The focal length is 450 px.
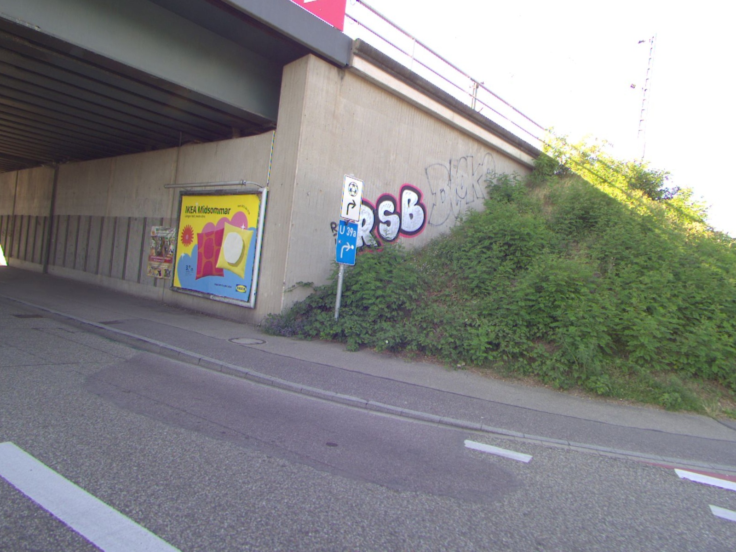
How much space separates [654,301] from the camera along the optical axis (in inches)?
327

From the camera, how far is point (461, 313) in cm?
956

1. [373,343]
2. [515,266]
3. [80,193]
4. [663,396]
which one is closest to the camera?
[663,396]

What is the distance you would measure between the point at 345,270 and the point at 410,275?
1695 mm

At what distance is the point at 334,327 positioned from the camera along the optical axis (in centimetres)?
954

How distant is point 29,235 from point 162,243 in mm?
12186

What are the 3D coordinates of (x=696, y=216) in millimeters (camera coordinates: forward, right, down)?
(13435, 10031, -1755)

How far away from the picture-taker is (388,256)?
11.5 meters

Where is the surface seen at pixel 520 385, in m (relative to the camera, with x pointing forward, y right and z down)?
(7.44, 2.56, 1.76)

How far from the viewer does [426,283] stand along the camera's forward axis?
11.2 m

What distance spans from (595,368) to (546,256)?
2876mm

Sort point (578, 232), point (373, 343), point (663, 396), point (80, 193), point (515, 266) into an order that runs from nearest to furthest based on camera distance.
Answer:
point (663, 396)
point (373, 343)
point (515, 266)
point (578, 232)
point (80, 193)

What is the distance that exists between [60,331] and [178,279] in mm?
4202

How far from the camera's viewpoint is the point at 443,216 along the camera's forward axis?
13878 mm

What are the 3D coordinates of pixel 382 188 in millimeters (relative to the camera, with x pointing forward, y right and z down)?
(12126, 419, -2232)

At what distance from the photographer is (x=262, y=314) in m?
10.7

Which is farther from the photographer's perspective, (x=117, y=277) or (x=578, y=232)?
(x=117, y=277)

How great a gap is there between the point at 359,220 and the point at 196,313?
202 inches

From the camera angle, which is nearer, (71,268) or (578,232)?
(578,232)

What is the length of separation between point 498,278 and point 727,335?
4.24m

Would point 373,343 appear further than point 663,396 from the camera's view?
Yes

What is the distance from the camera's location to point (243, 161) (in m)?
11.7

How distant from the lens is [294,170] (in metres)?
10.4
